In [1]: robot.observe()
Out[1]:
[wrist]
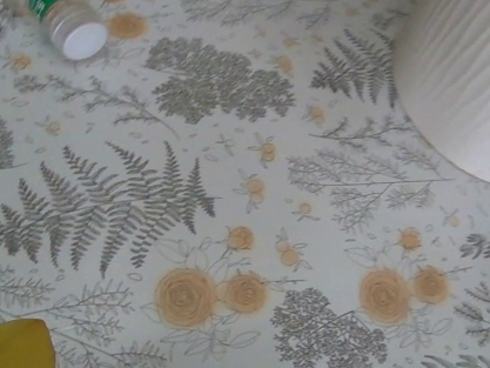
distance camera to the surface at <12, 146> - 334 millimeters.
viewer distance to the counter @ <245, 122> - 382 millimeters.
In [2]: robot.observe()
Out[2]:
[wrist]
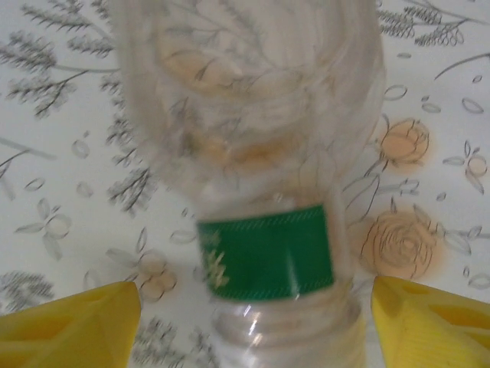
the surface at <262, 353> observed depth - 70 millimeters.
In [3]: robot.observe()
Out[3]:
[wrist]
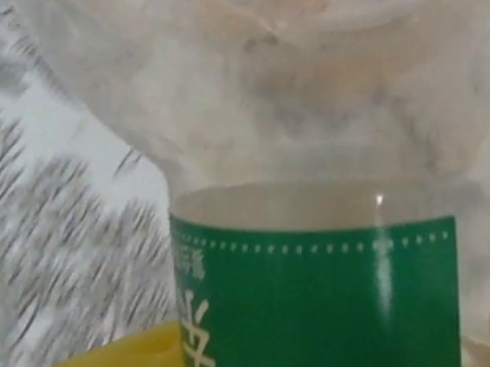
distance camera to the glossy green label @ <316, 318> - 62 millimeters.
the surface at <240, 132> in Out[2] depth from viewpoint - 109 millimeters.
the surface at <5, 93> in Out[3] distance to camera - 126 millimeters.
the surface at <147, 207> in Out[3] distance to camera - 124 millimeters.
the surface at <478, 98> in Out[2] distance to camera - 115 millimeters.
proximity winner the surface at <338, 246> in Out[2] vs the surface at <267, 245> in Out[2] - The surface at <267, 245> in Out[2].
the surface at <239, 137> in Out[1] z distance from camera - 375 millimeters.
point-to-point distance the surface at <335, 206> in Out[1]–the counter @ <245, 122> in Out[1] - 101 millimeters.
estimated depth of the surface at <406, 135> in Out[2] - 114 millimeters.
